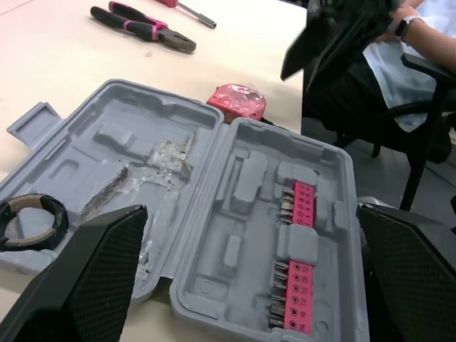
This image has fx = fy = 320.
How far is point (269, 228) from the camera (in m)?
0.24
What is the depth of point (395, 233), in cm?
8.2
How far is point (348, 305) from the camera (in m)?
0.20
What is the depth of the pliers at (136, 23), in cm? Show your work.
Actual span: about 15.1 cm
Edges: (93, 6), (195, 46)
Apparent span = sqrt((195 - 93)^2 + (46 - 6)^2) = 110 px
Depth = focal length * actual span / apparent span = 320 * 15.1 / 110 = 43.9 cm
